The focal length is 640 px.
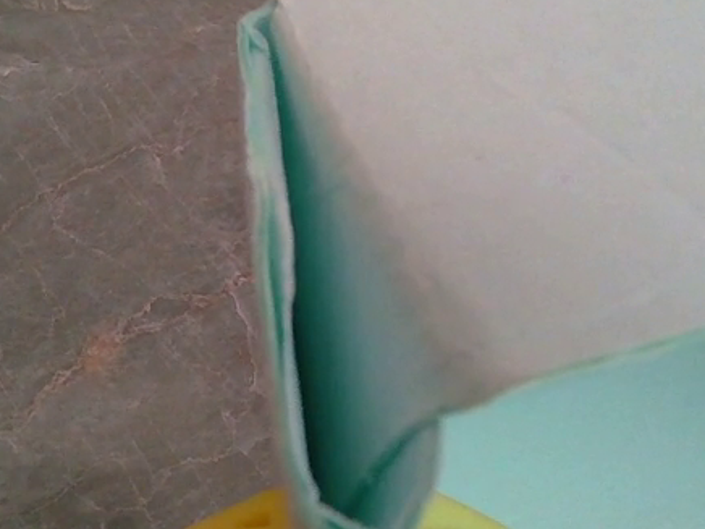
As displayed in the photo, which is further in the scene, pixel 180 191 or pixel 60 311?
pixel 180 191

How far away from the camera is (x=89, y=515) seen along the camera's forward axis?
0.183 m

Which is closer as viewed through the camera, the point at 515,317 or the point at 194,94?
the point at 515,317

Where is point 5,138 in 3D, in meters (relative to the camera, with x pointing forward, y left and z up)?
(0.207, 0.117, 0.042)

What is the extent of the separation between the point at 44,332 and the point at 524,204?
0.174 meters

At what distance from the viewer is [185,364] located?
22.4 cm

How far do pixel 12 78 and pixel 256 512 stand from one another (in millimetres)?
199

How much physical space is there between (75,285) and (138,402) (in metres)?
0.044

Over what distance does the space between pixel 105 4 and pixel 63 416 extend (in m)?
0.172

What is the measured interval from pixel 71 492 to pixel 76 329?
5.1 centimetres

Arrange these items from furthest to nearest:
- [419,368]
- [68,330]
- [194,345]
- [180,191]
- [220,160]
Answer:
[220,160] > [180,191] > [194,345] > [68,330] > [419,368]

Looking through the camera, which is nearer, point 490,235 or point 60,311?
point 490,235

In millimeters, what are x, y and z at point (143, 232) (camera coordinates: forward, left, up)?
(232, 78, 12)

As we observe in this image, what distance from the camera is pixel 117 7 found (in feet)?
0.865

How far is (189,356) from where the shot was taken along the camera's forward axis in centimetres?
22.7

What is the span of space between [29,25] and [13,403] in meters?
0.141

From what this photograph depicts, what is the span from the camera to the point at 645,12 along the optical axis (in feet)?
0.267

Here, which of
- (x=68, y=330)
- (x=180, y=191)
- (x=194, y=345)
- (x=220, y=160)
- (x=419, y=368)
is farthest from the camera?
(x=220, y=160)

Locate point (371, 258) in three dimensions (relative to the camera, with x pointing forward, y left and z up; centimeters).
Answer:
(6.1, -0.2, 0.1)

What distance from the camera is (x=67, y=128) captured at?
225mm

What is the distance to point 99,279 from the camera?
0.213 meters

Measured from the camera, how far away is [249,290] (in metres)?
0.259

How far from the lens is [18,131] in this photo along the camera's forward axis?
211mm
